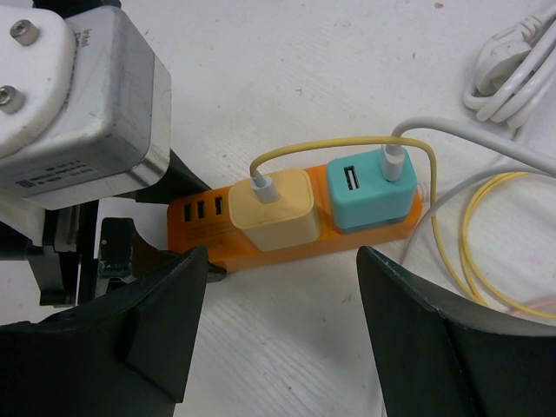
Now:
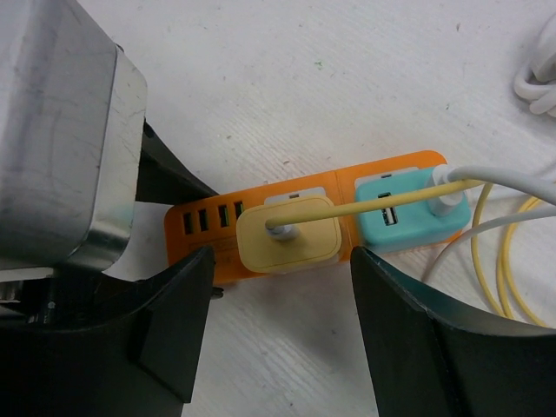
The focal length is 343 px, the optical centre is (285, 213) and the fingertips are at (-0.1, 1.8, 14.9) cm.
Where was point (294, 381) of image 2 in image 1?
[292, 367]
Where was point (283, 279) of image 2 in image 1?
[276, 267]
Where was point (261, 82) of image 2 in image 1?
[250, 108]
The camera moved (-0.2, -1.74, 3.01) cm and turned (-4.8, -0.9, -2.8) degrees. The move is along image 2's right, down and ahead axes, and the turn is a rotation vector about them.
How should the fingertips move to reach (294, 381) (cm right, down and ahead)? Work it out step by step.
Match in image 1: (292, 367)
Lens distortion: small
Corrected for the turn = (292, 367) rotated by (4.8, 0.9, 2.8) degrees = (290, 334)
Parallax in y = 334 - 381 = -47 px
Pixels from centre = 334 - 213 = 121 px
Depth = (focal length * move down - pixels from centre * move ahead) / parallax = (343 * (-1.74) - 121 * 3.01) / (-47) = (-596.82 - 364.21) / (-47) = -961.03 / (-47) = 20.4 cm
Right of the camera = (x - centre x) * depth / focal length = (294 - 285) * 20.4 / 343 = 0.5 cm
Down from the camera = (y - centre y) * depth / focal length = (381 - 213) * 20.4 / 343 = 10.0 cm
From the fingertips = (right, down, depth) - fingertips = (0.5, 10.0, 20.4) - (-0.1, 1.8, 14.9) = (0.6, 8.2, 5.5) cm
Between the fingers? no
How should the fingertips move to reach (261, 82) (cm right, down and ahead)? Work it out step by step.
Match in image 1: (250, 108)
Lens distortion: small
Corrected for the turn = (250, 108) rotated by (4.8, 0.9, 2.8) degrees = (260, 74)
Parallax in y = 74 - 82 = -8 px, too small to triangulate
Depth: about 23.4 cm
Right of the camera: about -1.6 cm
Down from the camera: about -9.1 cm
From the fingertips = (right, down, depth) - fingertips = (-1.6, -9.1, 23.4) - (-0.1, 1.8, 14.9) = (-1.5, -10.9, 8.5) cm
Between the fingers? no
